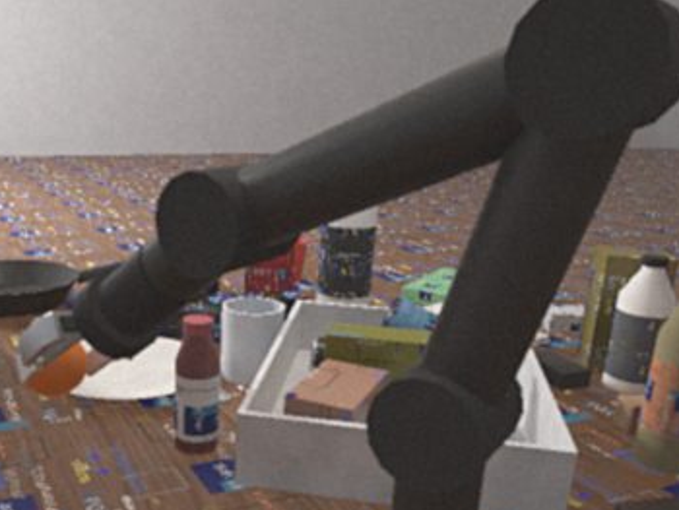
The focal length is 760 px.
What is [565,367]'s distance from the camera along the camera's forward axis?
1036 mm

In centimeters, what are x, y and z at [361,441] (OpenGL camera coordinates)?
(2.1, -16.9, -68.9)

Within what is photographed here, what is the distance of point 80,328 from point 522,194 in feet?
1.14

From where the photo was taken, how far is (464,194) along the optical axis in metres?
2.83

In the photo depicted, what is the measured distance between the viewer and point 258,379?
30.74 inches

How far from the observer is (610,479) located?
787 mm

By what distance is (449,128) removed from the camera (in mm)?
413

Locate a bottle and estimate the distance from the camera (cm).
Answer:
(196, 388), 74.4 cm

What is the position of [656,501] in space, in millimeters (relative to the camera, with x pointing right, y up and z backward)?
(295, -232, -736)

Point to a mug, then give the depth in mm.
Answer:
(249, 336), 940 mm

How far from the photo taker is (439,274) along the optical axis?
1503 mm

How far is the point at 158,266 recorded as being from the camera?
0.53 meters

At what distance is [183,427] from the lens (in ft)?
2.48
